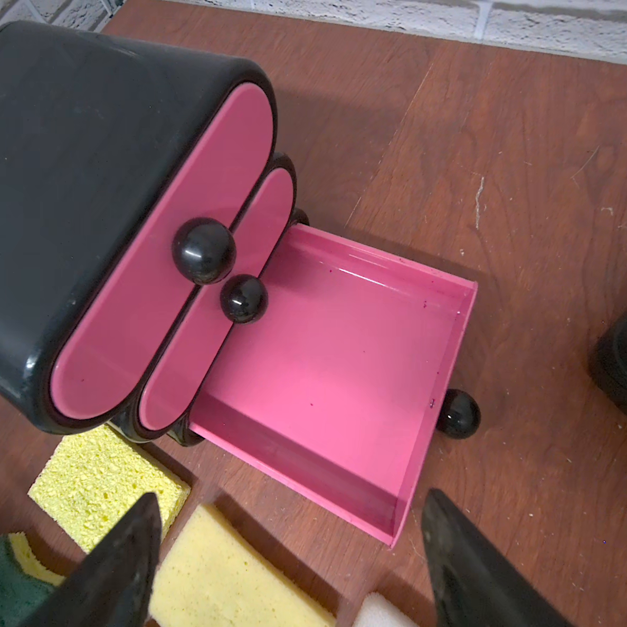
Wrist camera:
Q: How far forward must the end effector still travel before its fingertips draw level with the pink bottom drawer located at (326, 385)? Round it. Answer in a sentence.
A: Along where the gripper points, the separation between its tips and the pink bottom drawer located at (326, 385) is 7 in.
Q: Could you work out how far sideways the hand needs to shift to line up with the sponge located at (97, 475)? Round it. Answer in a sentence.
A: The horizontal offset in the image from the tool tip to the sponge located at (97, 475) is 6 in to the left.
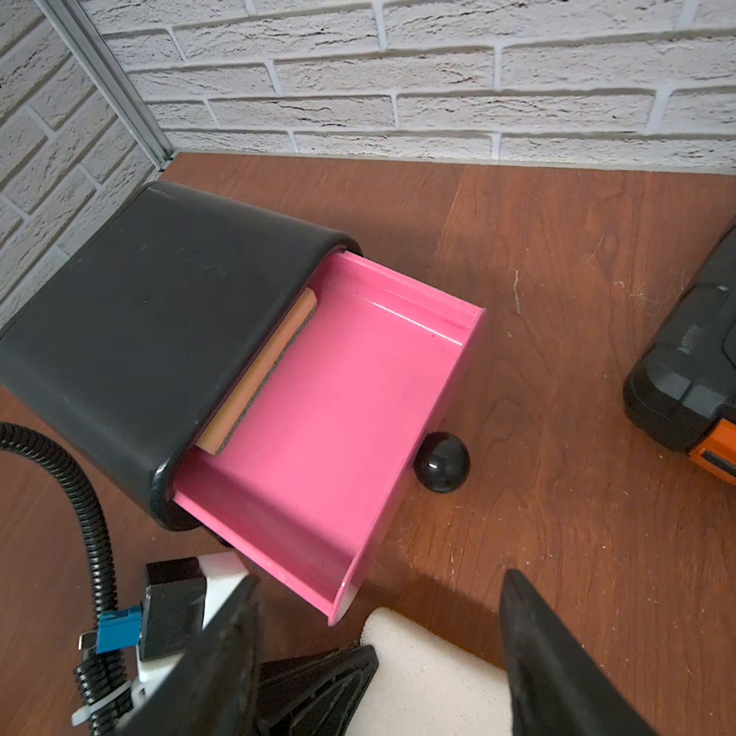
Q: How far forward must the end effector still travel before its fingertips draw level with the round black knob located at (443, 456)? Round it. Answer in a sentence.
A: Along where the gripper points, the separation between its tips and the round black knob located at (443, 456) is 5 in.
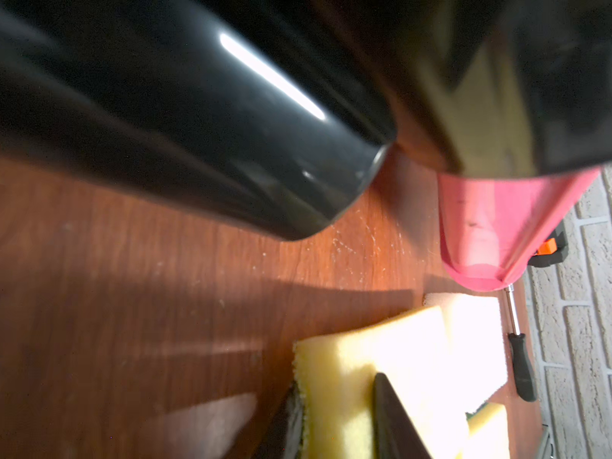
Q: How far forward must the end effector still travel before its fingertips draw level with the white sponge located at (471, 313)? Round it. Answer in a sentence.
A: Along where the gripper points, the separation between its tips and the white sponge located at (471, 313) is 3 in.
